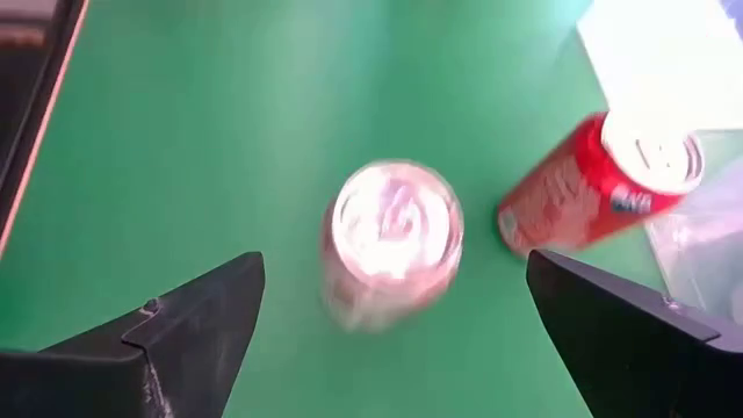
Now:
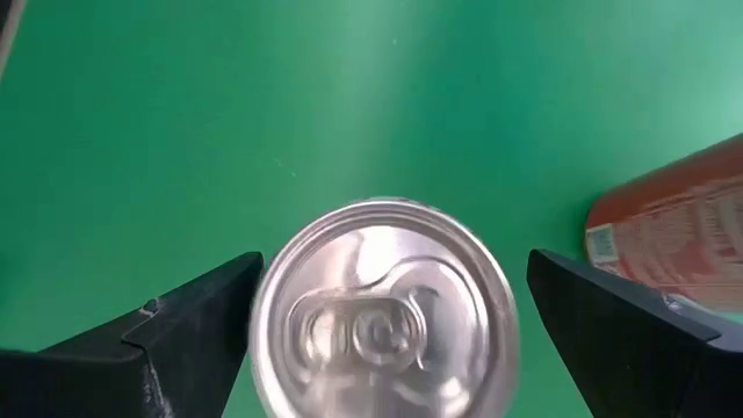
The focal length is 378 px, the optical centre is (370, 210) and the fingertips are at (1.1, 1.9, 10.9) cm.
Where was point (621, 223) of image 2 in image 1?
[516, 203]
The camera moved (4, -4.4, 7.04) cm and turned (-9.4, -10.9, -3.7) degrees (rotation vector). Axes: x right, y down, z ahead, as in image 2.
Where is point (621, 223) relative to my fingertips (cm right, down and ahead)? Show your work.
Same point in image 1: (516, 203)
Lens distortion: small
With the camera's turn undone = (516, 203) rotated by (9.4, 10.9, 3.7) degrees = (612, 149)
Shift in y = 149 - 223 = -74 px
Pixels from centre = 149 - 210 = -61 px
Depth = (focal length * move down - pixels from centre * move ahead) / shift = (378 * (-4.4) - (-61) * 7.04) / (-74) = (-1663.2 - (-429.44)) / (-74) = -1233.76 / (-74) = 16.7 cm
Right of the camera: about 11.3 cm
Down from the camera: about 0.6 cm
Offset = (right, down, depth) - fingertips = (11.3, 0.6, 16.7) - (1.1, 1.9, 10.9) = (10.2, -1.3, 5.8) cm
Between the fingers? no
